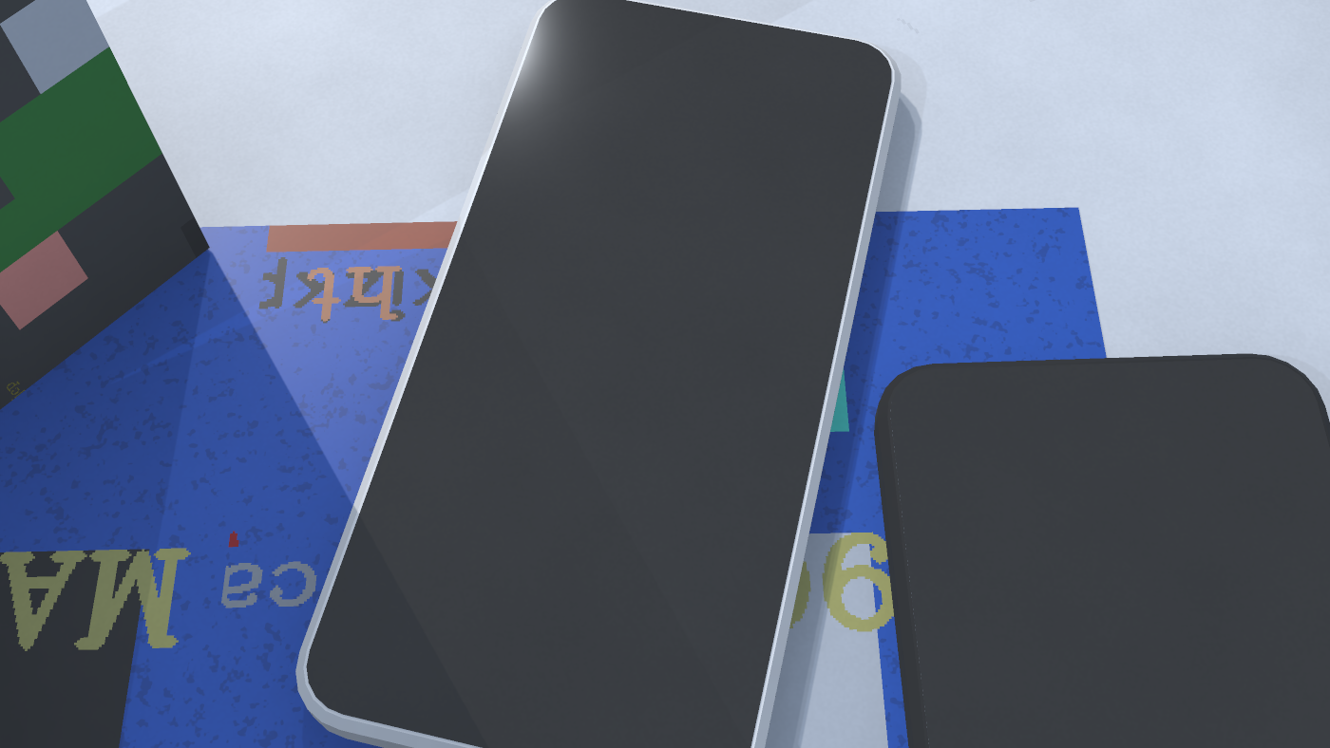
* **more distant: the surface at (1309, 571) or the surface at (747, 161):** The surface at (747, 161)
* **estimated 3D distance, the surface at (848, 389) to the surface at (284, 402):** 9.8 centimetres
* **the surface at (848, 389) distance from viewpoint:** 26.0 centimetres
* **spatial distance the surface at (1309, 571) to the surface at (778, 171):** 11.2 centimetres
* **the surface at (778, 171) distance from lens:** 27.2 centimetres
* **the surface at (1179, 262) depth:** 27.2 centimetres
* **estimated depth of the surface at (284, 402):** 25.9 centimetres
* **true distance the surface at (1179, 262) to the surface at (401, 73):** 15.2 centimetres
